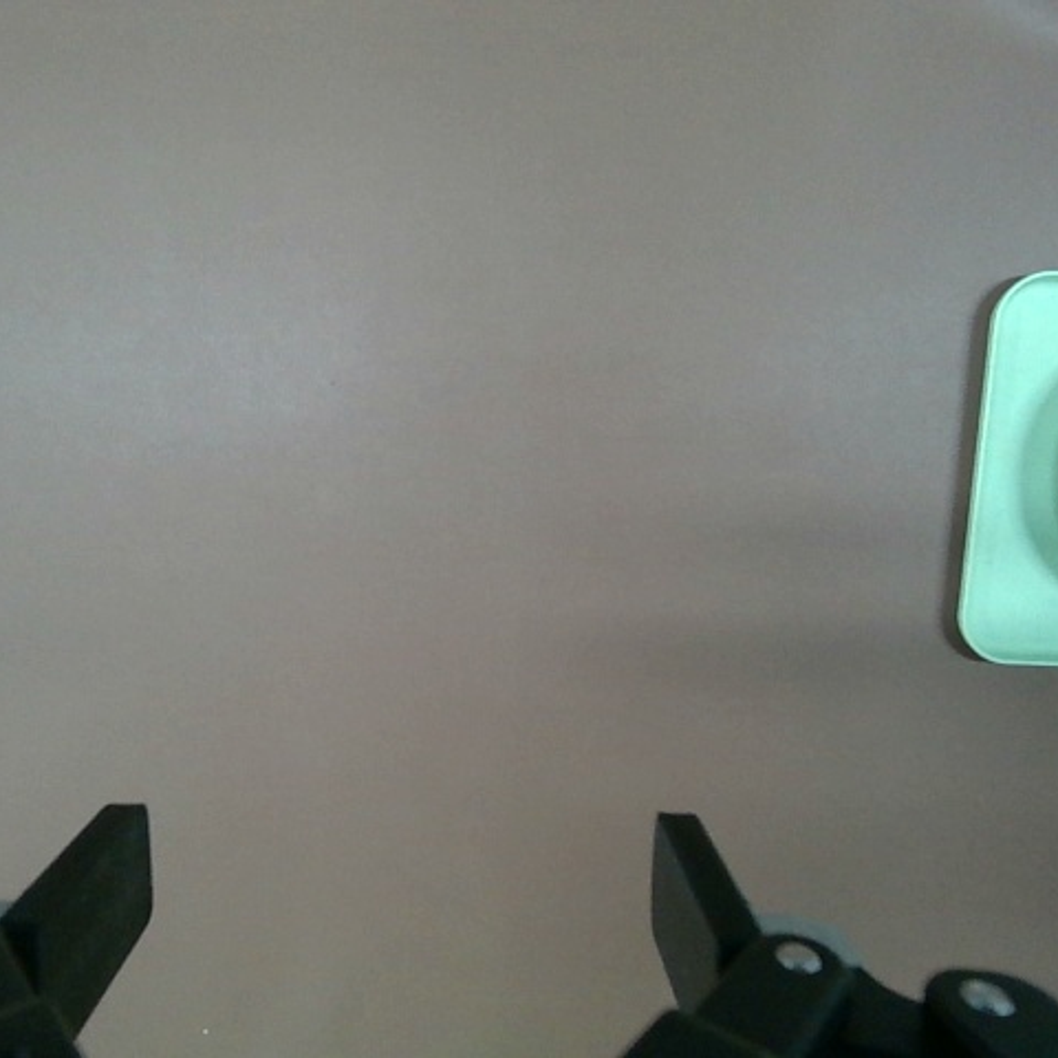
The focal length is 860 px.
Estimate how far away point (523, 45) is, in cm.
56.9
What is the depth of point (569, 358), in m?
0.590
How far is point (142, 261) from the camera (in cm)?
59.6
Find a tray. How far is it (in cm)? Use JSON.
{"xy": [1034, 607], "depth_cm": 59.0}
